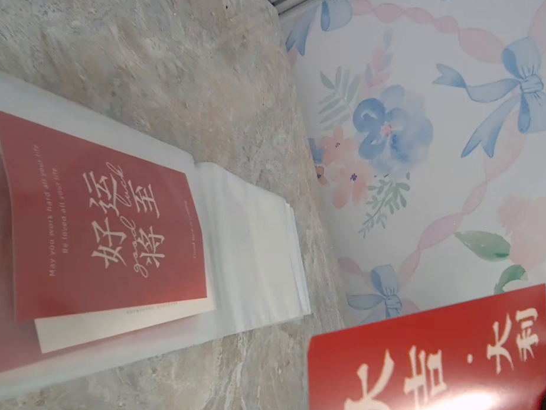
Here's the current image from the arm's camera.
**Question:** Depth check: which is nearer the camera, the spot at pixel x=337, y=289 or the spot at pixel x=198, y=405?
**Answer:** The spot at pixel x=198, y=405.

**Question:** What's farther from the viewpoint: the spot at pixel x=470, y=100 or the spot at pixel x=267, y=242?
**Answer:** The spot at pixel x=470, y=100.

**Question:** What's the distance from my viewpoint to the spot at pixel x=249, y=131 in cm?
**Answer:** 50.8 cm.

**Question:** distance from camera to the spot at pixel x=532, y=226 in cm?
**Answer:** 66.1 cm.

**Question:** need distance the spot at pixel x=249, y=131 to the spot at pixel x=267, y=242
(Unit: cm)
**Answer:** 14.3 cm.

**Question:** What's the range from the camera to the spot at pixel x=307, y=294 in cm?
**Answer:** 54.3 cm.

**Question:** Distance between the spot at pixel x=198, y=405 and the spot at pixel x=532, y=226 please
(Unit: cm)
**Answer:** 62.4 cm.

